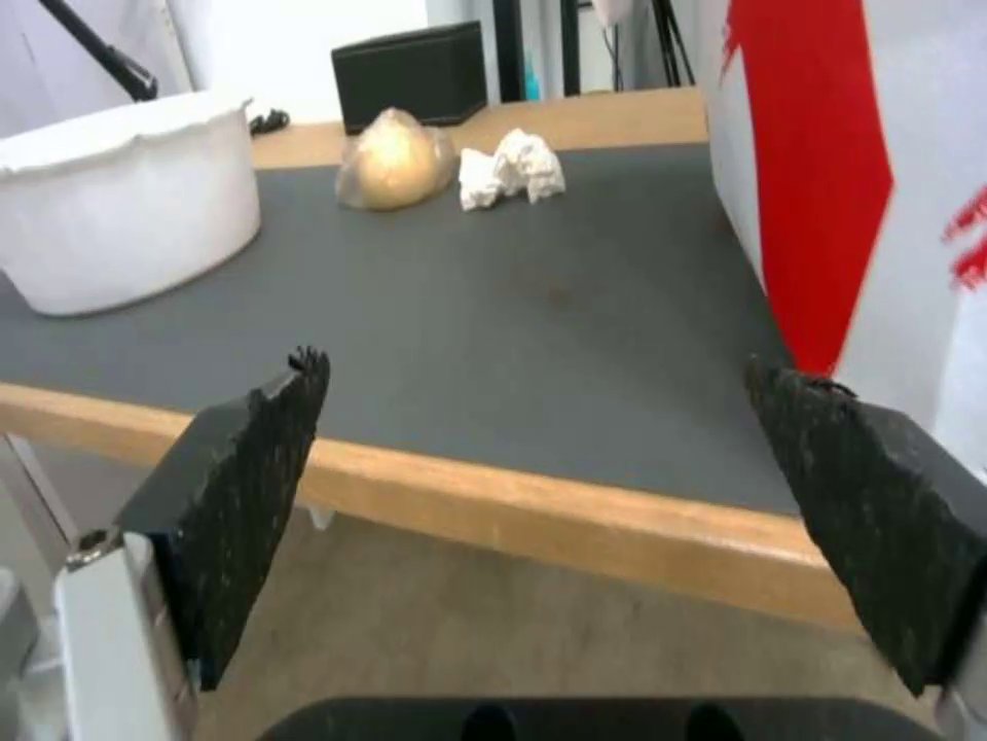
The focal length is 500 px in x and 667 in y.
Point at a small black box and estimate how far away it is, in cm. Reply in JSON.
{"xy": [427, 73], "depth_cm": 70.6}
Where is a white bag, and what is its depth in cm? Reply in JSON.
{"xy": [848, 104], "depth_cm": 15.1}
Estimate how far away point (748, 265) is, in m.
0.31
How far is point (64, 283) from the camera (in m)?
0.39
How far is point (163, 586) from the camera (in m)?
0.07
